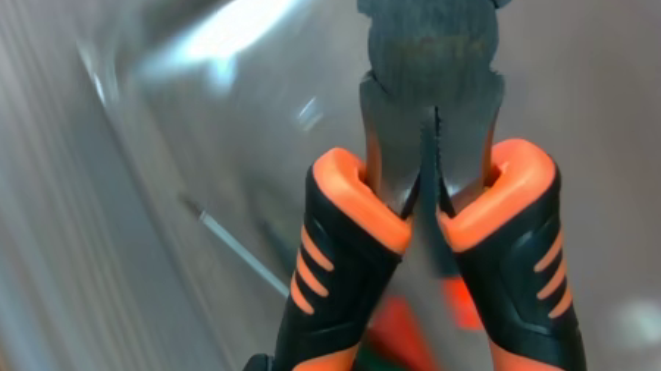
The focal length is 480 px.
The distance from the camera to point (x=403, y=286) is 20.9 centimeters.
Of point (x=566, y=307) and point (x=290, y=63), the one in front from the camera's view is point (x=566, y=307).
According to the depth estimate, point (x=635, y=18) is 21.3 centimeters from the camera.
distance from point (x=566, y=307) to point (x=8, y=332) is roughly 23.0 centimeters
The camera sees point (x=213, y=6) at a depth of 20.9 centimeters.
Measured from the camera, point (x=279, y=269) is 20.8 centimeters away.
